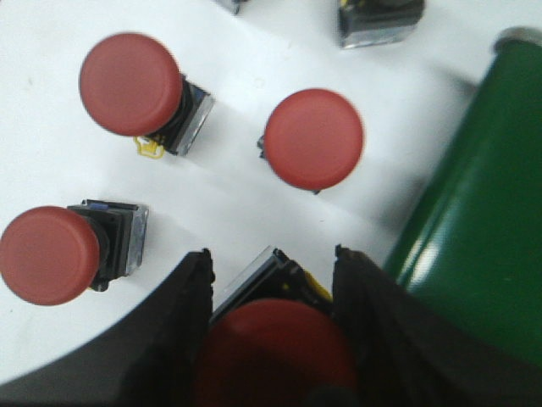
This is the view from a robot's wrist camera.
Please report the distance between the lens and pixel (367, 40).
Approximately 21.9 centimetres
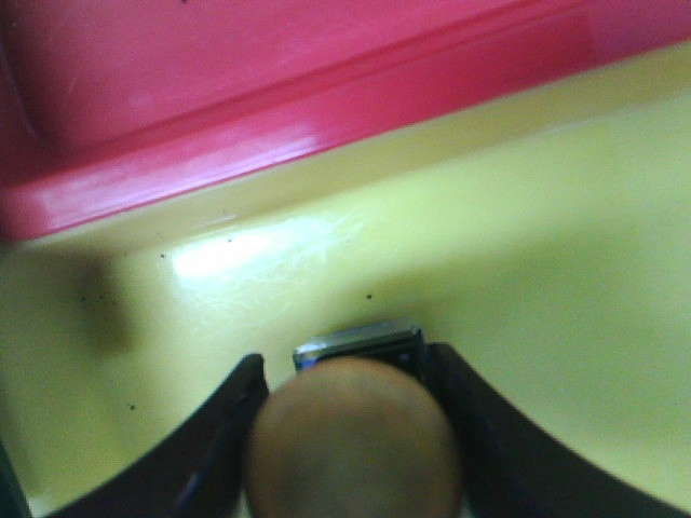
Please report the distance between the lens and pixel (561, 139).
Approximately 14.8 centimetres
